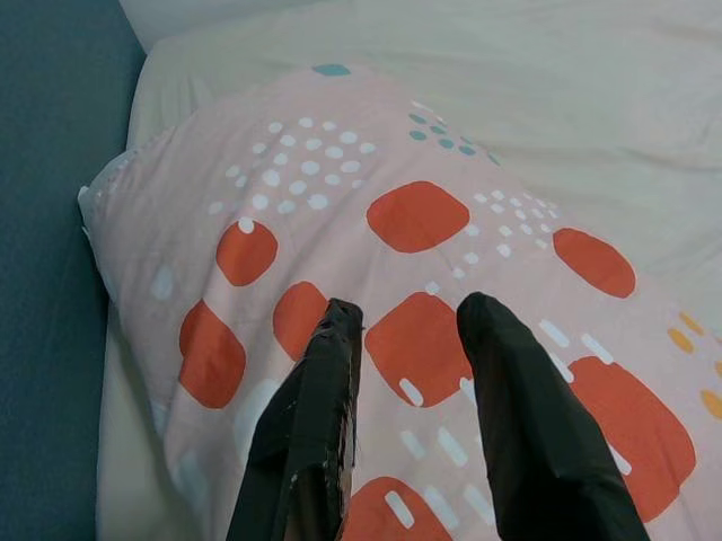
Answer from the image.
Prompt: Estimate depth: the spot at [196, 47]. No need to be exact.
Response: 79 cm.

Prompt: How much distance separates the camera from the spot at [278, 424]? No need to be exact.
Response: 7 cm.

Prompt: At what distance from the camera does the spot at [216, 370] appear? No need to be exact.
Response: 29 cm.

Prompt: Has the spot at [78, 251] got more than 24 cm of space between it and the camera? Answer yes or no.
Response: Yes.

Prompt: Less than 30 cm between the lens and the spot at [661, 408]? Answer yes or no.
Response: Yes.

